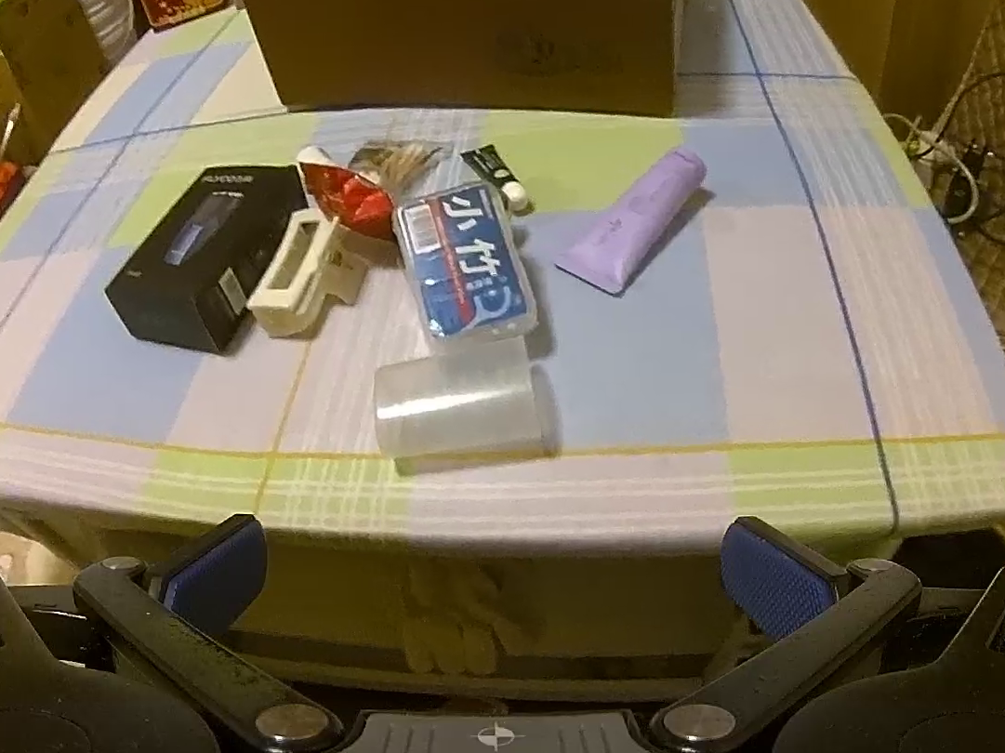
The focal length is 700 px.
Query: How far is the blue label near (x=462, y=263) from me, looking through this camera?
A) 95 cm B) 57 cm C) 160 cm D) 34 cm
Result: D) 34 cm
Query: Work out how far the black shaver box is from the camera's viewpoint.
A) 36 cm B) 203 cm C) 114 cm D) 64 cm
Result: A) 36 cm
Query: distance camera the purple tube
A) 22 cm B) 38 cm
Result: B) 38 cm
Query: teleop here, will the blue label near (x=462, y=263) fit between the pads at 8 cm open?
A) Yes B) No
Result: A) Yes
